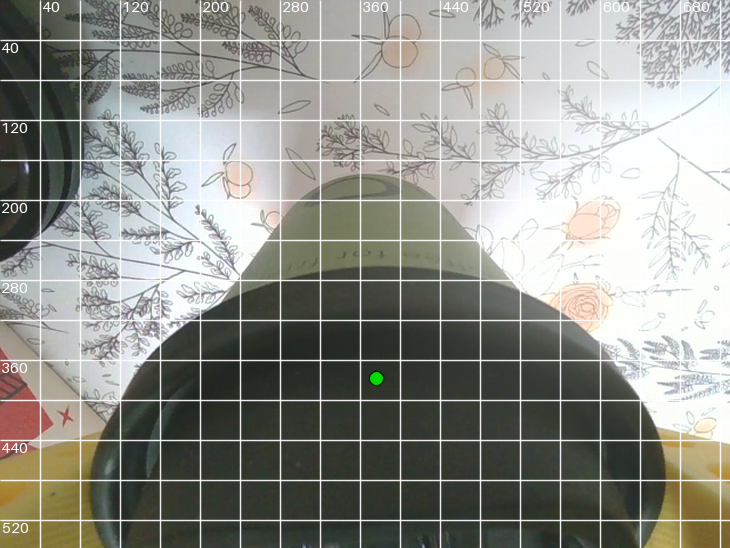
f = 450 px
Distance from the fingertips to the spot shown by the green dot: 2 inches.
